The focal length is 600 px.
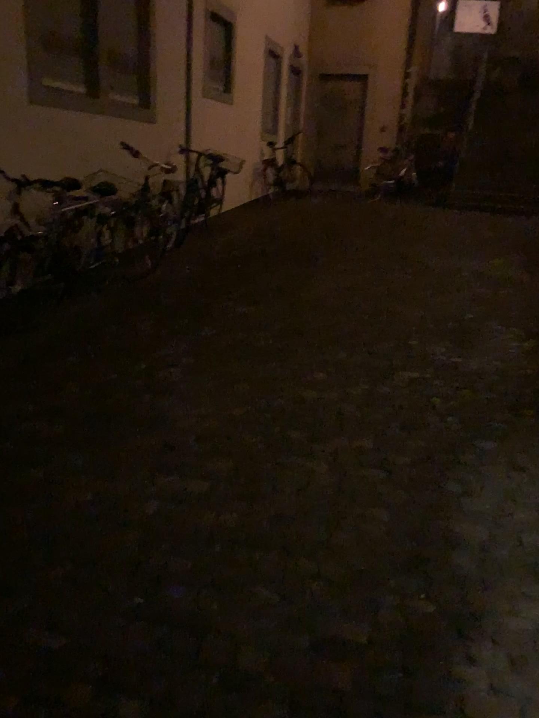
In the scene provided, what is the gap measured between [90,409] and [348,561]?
64.9 inches

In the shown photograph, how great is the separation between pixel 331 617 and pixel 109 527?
0.88 m

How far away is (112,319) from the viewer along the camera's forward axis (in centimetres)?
443

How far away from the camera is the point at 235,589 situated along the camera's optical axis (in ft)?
6.20

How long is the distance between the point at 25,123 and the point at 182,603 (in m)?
3.84

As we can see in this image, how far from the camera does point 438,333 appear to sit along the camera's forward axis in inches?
164

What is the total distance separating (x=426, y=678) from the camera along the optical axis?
1578mm

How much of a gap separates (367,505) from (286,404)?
930 millimetres

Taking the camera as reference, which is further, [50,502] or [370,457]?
[370,457]

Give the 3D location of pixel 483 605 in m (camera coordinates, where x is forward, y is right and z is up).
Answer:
(1.82, 0.65, -0.78)

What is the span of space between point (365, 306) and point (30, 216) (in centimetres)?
271

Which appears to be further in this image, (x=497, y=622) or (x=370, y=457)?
(x=370, y=457)

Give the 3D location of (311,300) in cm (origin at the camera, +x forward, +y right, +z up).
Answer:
(495, 36, 42)

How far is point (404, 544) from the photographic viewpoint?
209 centimetres

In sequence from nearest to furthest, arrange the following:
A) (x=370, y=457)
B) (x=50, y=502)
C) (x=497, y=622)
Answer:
(x=497, y=622), (x=50, y=502), (x=370, y=457)

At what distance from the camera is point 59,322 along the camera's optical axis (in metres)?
4.37

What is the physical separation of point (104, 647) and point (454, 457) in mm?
1647

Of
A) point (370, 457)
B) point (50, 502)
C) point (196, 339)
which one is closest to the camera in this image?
point (50, 502)

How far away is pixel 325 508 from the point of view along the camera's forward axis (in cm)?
229

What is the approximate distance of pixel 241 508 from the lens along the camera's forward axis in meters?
2.30

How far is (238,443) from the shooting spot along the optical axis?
275 cm

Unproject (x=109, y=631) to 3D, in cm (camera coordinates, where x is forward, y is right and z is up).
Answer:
(174, -46, -82)

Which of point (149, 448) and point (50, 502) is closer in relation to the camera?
point (50, 502)
